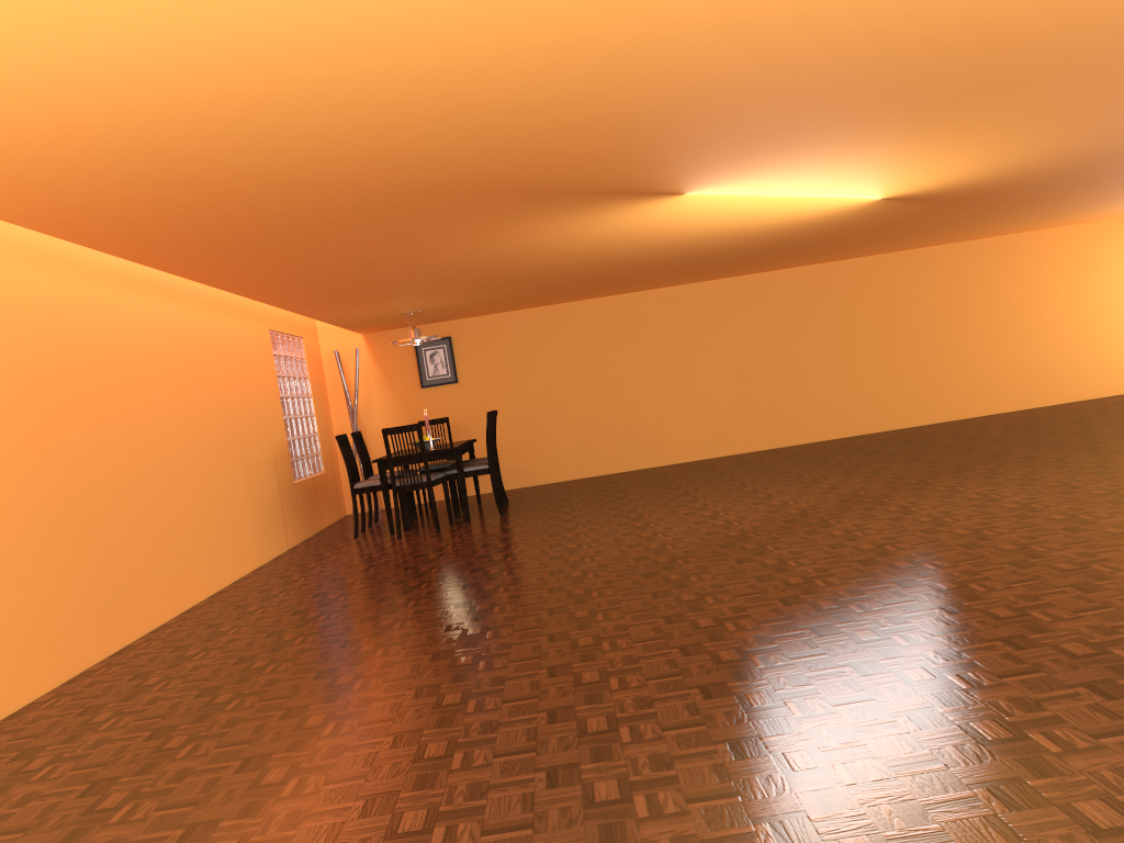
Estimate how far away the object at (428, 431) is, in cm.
757.3
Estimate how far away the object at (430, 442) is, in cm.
783.8
